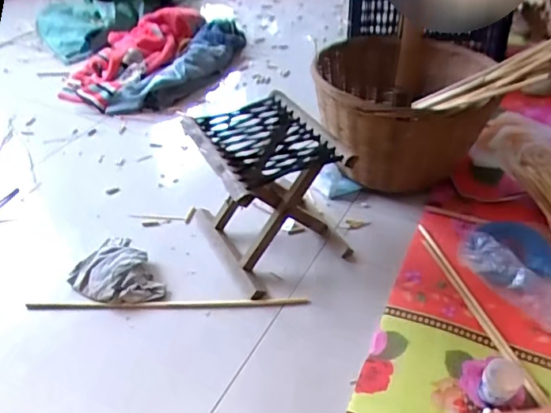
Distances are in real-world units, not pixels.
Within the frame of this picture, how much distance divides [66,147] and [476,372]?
106.4 centimetres

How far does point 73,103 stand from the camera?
1.406 m

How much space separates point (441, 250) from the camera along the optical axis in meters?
0.964

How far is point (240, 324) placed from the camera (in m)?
0.902

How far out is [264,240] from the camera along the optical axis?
0.938m

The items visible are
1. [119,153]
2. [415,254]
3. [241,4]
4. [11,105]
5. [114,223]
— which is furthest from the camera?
[241,4]

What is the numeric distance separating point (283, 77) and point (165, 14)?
396 millimetres

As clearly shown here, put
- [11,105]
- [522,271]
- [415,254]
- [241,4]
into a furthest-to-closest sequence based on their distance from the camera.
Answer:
[241,4]
[11,105]
[415,254]
[522,271]

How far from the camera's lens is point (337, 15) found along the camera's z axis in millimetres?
1421

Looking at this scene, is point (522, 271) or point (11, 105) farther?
point (11, 105)

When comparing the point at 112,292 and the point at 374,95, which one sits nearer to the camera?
the point at 112,292

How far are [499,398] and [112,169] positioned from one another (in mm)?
949

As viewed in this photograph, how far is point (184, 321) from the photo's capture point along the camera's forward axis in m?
0.906

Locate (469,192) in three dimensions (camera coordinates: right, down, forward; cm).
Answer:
(43.4, -3.1, 110.7)

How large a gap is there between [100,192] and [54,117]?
0.352 metres

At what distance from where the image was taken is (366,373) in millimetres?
797

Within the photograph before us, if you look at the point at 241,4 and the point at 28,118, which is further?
the point at 241,4

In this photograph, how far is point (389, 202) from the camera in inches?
42.58

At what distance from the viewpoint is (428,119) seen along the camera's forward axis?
3.006 feet

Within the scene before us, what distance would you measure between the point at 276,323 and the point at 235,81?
2.748ft

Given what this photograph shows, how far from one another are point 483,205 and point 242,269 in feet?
1.759

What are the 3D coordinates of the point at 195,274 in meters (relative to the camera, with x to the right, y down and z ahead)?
(-0.154, 0.132, 0.969)

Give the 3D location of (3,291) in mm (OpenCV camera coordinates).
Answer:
(-515, 162, 969)
